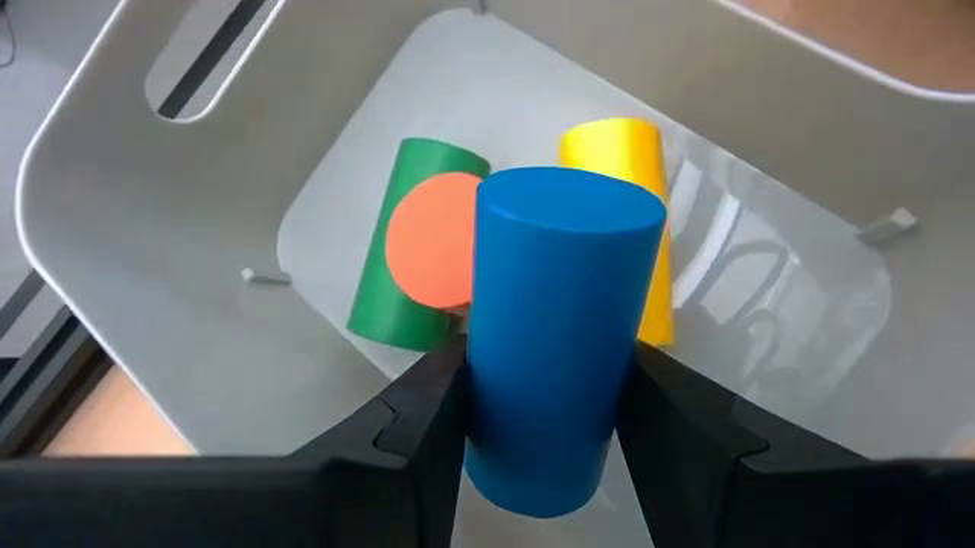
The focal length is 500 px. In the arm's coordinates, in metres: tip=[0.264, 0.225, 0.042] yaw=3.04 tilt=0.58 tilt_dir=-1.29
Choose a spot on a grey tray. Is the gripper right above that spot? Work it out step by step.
Grey tray: pixel (139, 200)
Going straight down, the gripper lands at: (537, 365)
Offset right in the picture ~ -0.117 m
Offset up in the picture ~ 0.048 m
Picture right, in the arm's axes = (cos(yaw), sin(yaw)) = (cos(3.04), sin(3.04)) = (-0.995, 0.101)
Picture up, in the arm's axes = (-sin(yaw), cos(yaw)) = (-0.101, -0.995)
Move = offset right * picture right + offset up * picture up = -0.117 * (-0.995, 0.101) + 0.048 * (-0.101, -0.995) = (0.112, -0.060) m
Goal = tip + move = (0.264, 0.225) + (0.112, -0.060) = (0.376, 0.165) m
Length of the move = sqrt(0.112**2 + (-0.060)**2) = 0.127 m
Lined up (within 0.02 m)? 0.127 >= 0.02, so no
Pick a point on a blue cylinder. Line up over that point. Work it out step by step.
Blue cylinder: pixel (567, 289)
Going straight down, the gripper lands at: (537, 365)
Offset right in the picture ~ 0.011 m
Offset up in the picture ~ 0.010 m
Picture right, in the arm's axes = (cos(yaw), sin(yaw)) = (cos(3.04), sin(3.04)) = (-0.995, 0.101)
Picture up, in the arm's axes = (-sin(yaw), cos(yaw)) = (-0.101, -0.995)
Move = offset right * picture right + offset up * picture up = 0.011 * (-0.995, 0.101) + 0.010 * (-0.101, -0.995) = (-0.012, -0.009) m
Goal = tip + move = (0.264, 0.225) + (-0.012, -0.009) = (0.252, 0.216) m
Length of the move = sqrt((-0.012)**2 + (-0.009)**2) = 0.015 m
Lined up before the move (within 0.02 m)? 0.015 < 0.02, so yes
